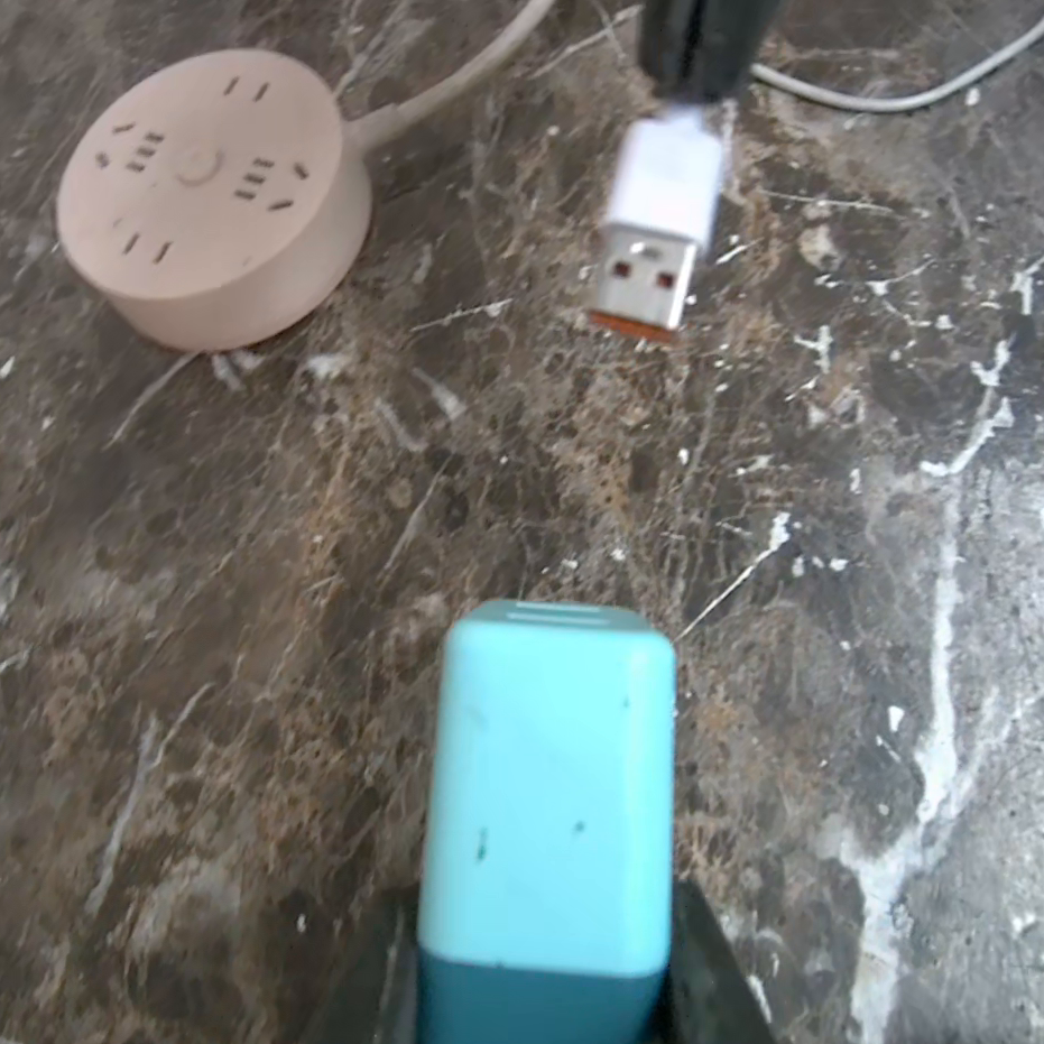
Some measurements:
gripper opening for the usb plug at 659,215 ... 14 mm
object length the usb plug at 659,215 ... 31 mm
